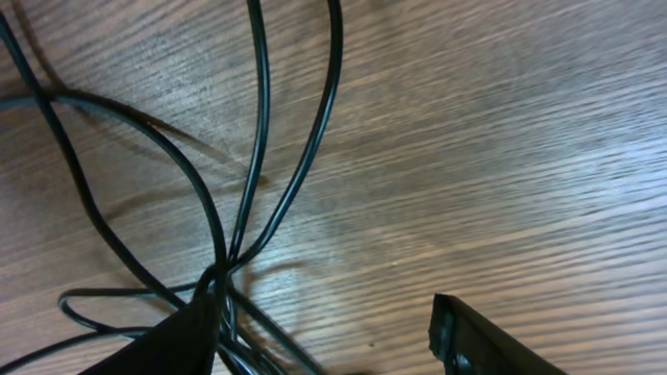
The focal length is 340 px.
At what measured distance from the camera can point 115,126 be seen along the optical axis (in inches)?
5.19

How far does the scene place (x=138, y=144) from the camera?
134 millimetres

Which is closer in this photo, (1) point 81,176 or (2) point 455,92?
(2) point 455,92

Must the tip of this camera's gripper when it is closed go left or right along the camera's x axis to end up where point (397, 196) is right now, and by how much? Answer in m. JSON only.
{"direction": "right", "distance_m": 0.027}

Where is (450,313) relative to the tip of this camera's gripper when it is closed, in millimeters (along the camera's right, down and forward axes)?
(31, -3, -9)

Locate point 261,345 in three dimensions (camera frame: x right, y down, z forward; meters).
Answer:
(-0.038, 0.087, 0.184)

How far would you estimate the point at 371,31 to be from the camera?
0.351 feet

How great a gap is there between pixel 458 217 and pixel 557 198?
0.036 meters

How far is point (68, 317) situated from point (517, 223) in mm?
240

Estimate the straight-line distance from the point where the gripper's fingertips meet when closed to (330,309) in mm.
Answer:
76

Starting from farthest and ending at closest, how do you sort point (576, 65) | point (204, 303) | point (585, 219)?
point (585, 219)
point (576, 65)
point (204, 303)

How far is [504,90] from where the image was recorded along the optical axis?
11.1 cm

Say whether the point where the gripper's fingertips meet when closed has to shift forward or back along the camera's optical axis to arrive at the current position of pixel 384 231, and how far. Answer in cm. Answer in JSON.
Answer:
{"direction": "forward", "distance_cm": 4.7}

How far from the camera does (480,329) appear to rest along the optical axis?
0.233 feet

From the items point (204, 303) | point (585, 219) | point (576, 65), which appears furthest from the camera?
point (585, 219)

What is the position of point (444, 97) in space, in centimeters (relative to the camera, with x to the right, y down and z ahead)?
(3.9, -3.0, 11.4)

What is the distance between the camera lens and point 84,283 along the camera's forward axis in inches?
6.96

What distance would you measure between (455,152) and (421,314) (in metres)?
0.083

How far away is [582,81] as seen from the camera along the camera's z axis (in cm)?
10.7

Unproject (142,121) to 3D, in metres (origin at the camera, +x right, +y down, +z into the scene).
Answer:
(-0.072, -0.025, 0.129)

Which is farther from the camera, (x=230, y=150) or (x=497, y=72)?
(x=230, y=150)

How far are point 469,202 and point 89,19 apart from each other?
0.497ft

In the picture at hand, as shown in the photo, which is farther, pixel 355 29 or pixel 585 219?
pixel 585 219

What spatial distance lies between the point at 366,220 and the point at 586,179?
0.269ft

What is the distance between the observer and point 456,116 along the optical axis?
0.116 meters

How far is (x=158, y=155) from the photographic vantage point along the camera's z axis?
0.446 ft

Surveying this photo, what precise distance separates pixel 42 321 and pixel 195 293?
0.107 meters
